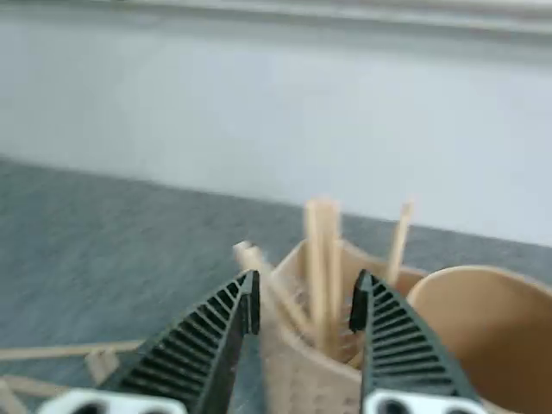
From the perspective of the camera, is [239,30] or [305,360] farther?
[239,30]

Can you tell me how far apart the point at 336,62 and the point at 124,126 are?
302mm

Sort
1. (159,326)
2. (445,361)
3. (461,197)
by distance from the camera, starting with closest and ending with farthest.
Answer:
(445,361) → (159,326) → (461,197)

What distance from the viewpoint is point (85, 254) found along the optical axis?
444 mm

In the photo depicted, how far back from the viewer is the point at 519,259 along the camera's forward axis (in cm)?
45.1

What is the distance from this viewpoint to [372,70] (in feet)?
1.305

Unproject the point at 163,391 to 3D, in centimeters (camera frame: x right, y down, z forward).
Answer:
(-2.5, 3.7, 7.8)

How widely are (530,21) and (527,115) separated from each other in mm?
95

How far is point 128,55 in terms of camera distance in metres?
0.462

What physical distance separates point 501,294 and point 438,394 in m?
0.128

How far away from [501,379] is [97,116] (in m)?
0.539

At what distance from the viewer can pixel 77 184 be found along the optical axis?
0.559m

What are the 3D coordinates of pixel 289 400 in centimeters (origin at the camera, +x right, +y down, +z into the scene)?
(0.2, 11.4, 23.1)

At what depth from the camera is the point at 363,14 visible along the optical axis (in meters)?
0.350

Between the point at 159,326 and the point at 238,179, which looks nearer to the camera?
the point at 159,326

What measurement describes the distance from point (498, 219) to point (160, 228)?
0.405 meters

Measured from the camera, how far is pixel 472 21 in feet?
1.095

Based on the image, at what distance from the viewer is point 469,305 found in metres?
0.194

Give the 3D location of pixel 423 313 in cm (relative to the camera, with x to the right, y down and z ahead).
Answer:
(6.5, 5.1, 18.7)

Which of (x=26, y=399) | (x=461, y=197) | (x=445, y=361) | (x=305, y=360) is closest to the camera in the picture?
(x=445, y=361)

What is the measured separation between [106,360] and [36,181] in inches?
13.76

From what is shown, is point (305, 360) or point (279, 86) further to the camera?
point (279, 86)

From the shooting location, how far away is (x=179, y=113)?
492mm
